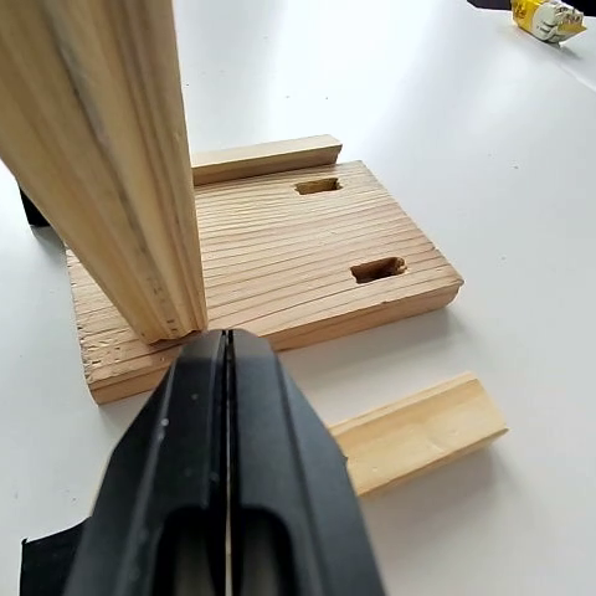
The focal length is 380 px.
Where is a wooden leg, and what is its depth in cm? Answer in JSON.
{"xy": [67, 83], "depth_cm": 7.1}
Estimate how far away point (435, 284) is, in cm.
23.1
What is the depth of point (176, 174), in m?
0.10
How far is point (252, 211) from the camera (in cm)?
25.7
